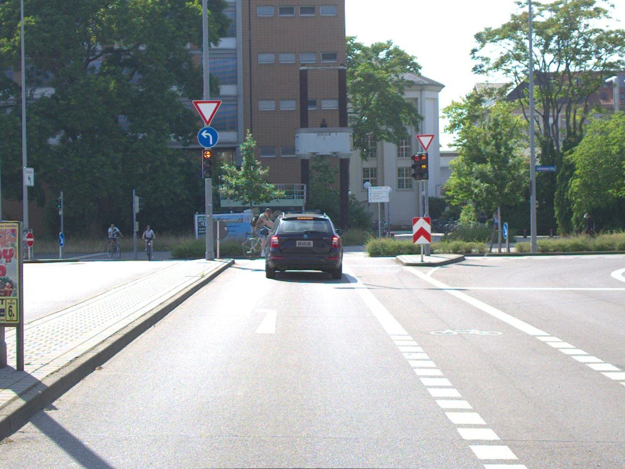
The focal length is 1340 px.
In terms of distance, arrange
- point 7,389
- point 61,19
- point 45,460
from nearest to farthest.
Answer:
1. point 45,460
2. point 7,389
3. point 61,19

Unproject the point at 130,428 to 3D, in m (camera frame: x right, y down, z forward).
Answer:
(-1.27, 1.34, 9.27)

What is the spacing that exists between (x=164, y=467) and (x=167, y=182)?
70.2 metres

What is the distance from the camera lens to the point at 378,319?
19186mm

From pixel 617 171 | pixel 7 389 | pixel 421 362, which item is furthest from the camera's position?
pixel 617 171

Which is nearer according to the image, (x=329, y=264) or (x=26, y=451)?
(x=26, y=451)

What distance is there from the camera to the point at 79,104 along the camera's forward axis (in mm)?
75789

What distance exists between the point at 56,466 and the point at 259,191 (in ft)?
190

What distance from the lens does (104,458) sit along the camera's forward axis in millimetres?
8211

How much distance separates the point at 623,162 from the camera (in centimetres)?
6894

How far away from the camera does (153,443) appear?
8.89 meters

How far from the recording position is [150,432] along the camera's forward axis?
9141mm

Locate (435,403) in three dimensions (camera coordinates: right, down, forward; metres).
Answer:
(0.99, 1.35, 10.79)

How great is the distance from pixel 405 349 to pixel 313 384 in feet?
10.9

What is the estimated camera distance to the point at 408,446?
346 inches

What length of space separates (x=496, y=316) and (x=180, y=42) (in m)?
61.0

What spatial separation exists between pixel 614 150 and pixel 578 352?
184 ft

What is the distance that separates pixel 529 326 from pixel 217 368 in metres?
6.57

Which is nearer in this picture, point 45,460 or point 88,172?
point 45,460

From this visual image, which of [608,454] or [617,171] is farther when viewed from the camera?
[617,171]

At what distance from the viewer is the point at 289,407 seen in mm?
10384

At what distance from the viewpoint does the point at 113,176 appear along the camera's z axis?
75.4m

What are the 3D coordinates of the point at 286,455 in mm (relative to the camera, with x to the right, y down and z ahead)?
(-167, 1382, 8445)
